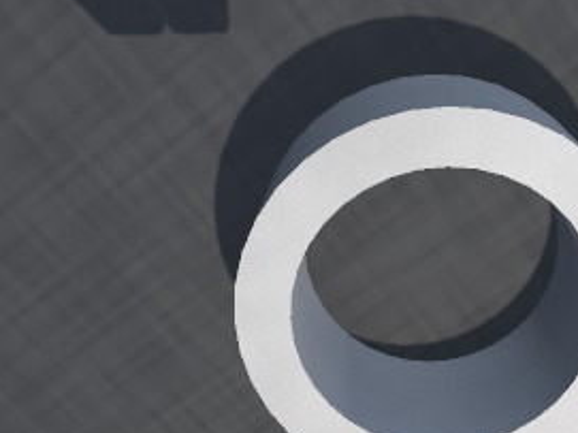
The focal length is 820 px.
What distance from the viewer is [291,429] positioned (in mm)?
212

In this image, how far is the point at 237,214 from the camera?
24.6cm

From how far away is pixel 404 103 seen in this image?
193 millimetres

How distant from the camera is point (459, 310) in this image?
0.818 ft

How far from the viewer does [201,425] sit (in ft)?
0.887

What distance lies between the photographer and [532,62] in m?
0.225
